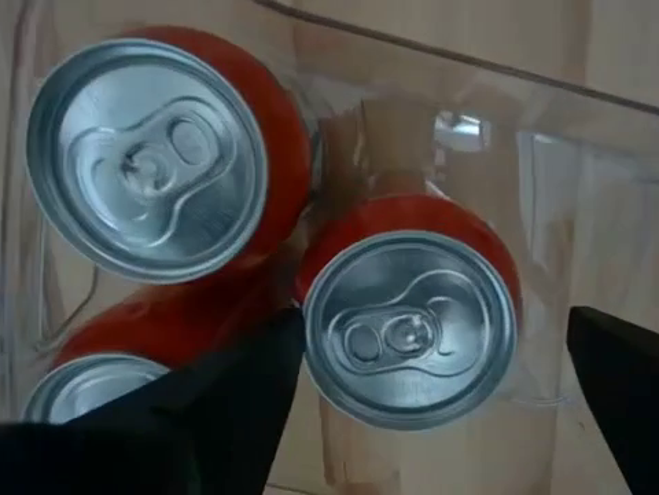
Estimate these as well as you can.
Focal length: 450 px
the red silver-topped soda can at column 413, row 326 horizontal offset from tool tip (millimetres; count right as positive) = -4
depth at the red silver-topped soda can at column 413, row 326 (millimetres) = 112
